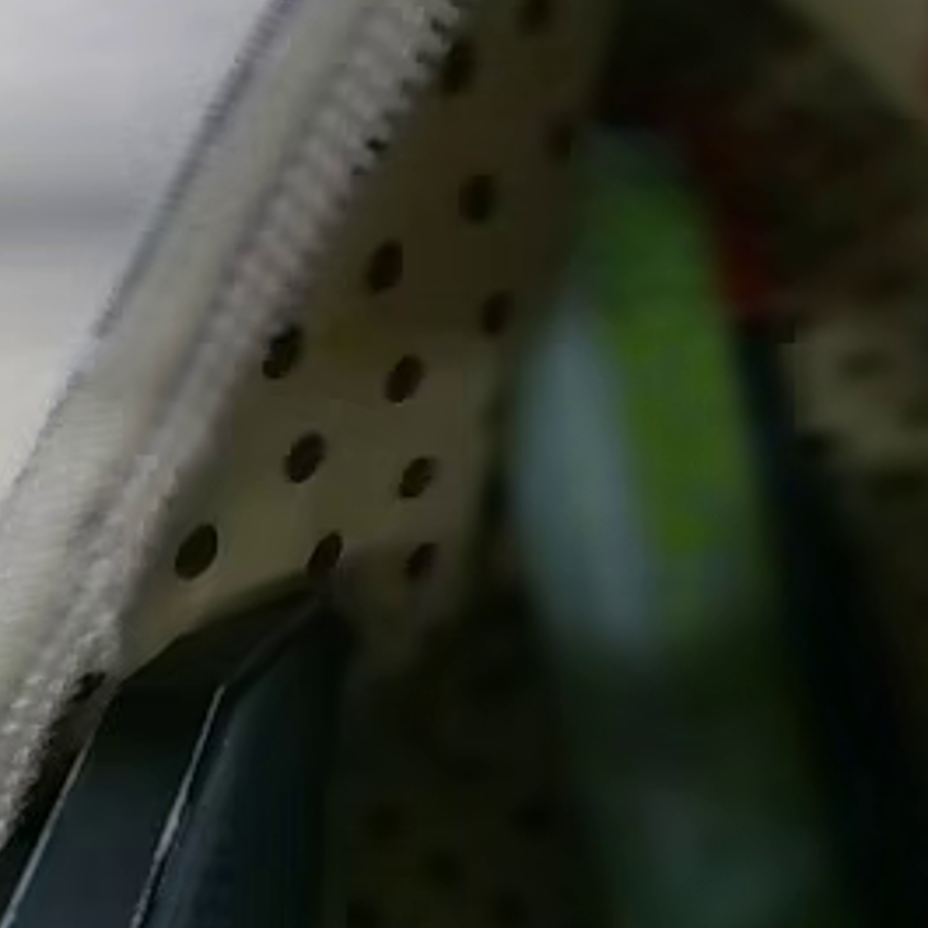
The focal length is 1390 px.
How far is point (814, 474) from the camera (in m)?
0.12
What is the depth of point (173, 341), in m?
0.08
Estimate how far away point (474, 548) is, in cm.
11.9
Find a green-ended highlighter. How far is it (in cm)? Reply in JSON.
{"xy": [635, 485], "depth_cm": 11.2}
